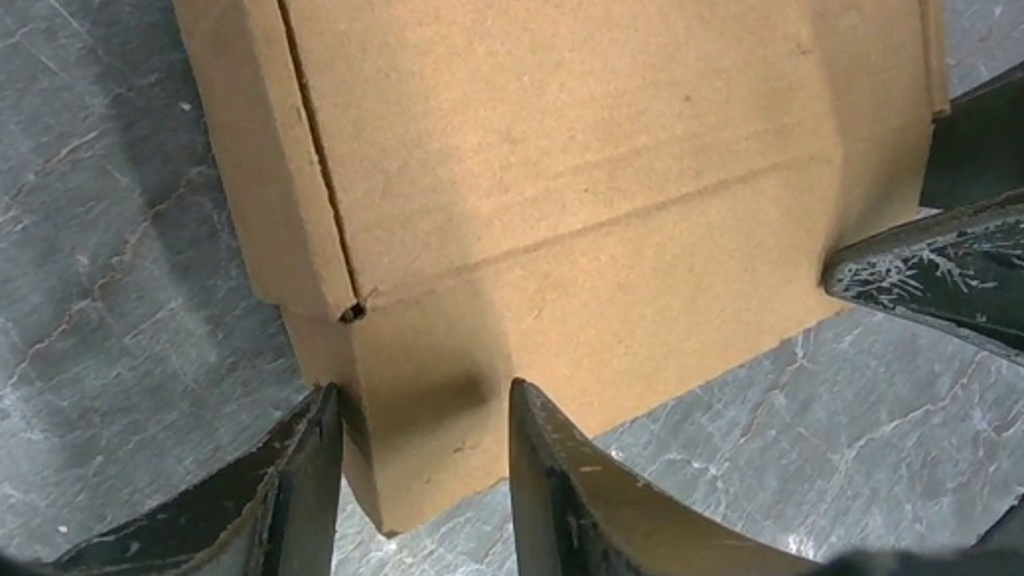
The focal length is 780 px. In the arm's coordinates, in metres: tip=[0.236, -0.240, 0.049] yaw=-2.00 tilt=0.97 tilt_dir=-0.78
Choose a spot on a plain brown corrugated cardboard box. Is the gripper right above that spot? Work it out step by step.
Plain brown corrugated cardboard box: pixel (561, 97)
Where the gripper would land: (422, 406)
Offset right in the image: about 0.023 m
Offset up in the image: about 0.059 m
Image right, in the arm's axes = (cos(yaw), sin(yaw)) = (cos(-2.00), sin(-2.00)) = (-0.416, -0.909)
Image up, in the arm's axes = (-sin(yaw), cos(yaw)) = (0.909, -0.416)
Move = offset right * image right + offset up * image up = 0.023 * (-0.416, -0.909) + 0.059 * (0.909, -0.416) = (0.044, -0.045) m
Target = tip + move = (0.236, -0.240) + (0.044, -0.045) = (0.280, -0.285) m
Length of the move = sqrt(0.044^2 + (-0.045)^2) = 0.063 m
Lined up (within 0.02 m)? 0.063 >= 0.02, so no
